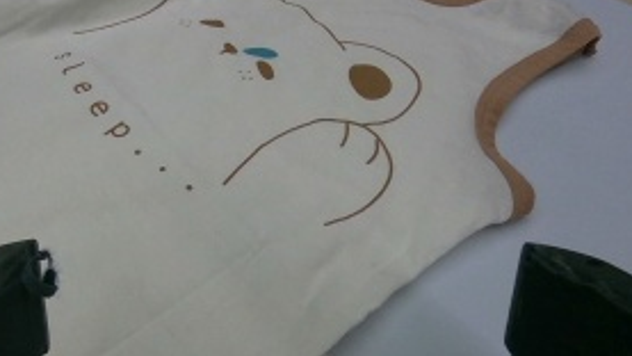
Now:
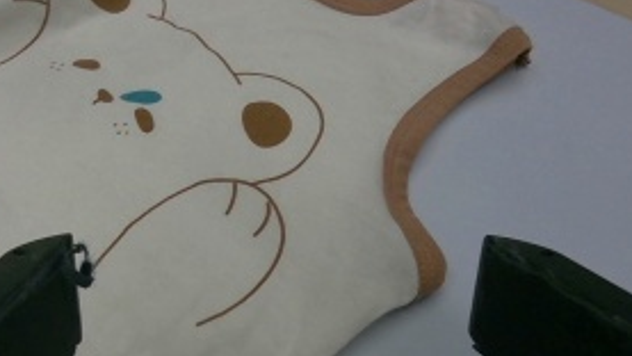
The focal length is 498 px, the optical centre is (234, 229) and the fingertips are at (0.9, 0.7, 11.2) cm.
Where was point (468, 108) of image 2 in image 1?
[544, 82]
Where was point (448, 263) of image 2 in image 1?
[536, 195]
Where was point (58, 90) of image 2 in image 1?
[189, 41]
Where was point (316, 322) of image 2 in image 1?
[426, 230]
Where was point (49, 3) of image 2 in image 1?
out of view
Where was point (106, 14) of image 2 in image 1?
out of view
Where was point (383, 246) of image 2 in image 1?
[481, 175]
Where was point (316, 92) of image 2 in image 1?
[411, 61]
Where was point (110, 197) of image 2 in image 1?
[241, 125]
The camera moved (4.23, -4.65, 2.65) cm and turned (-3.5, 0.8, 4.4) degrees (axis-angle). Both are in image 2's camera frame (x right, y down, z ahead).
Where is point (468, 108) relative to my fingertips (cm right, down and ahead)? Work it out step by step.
Match in image 1: (544, 82)
Lens distortion: small
With the camera's turn undone = (544, 82) rotated by (3.5, -0.8, -4.4) degrees = (528, 26)
Shift in y = 26 - 108 = -82 px
Pixels from centre = 26 - 229 = -203 px
Depth = (focal length · move down - pixels from centre · move ahead) / shift = (498 · (-4.65) - (-203) · 2.65) / (-82) = (-2315.7 - (-537.95)) / (-82) = -1777.75 / (-82) = 21.7 cm
Right of the camera = (x - centre x) · depth / focal length = (468 - 234) · 21.7 / 498 = 10.2 cm
Down from the camera = (y - centre y) · depth / focal length = (108 - 229) · 21.7 / 498 = -5.3 cm
From the fingertips = (right, down, depth) - fingertips = (10.2, -5.3, 21.7) - (0.9, 0.7, 11.2) = (9.3, -6.0, 10.5) cm
Between the fingers? no
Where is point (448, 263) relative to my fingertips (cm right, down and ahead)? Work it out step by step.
Match in image 1: (536, 195)
Lens distortion: small
With the camera's turn undone = (536, 195) rotated by (3.5, -0.8, -4.4) degrees = (524, 142)
Shift in y = 142 - 263 = -121 px
Pixels from centre = 142 - 229 = -87 px
Depth = (focal length · move down - pixels from centre · move ahead) / shift = (498 · (-4.65) - (-87) · 2.65) / (-121) = (-2315.7 - (-230.55)) / (-121) = -2085.15 / (-121) = 17.2 cm
Right of the camera = (x - centre x) · depth / focal length = (448 - 234) · 17.2 / 498 = 7.4 cm
Down from the camera = (y - centre y) · depth / focal length = (263 - 229) · 17.2 / 498 = 1.2 cm
From the fingertips = (right, down, depth) - fingertips = (7.4, 1.2, 17.2) - (0.9, 0.7, 11.2) = (6.5, 0.5, 6.0) cm
Between the fingers? no
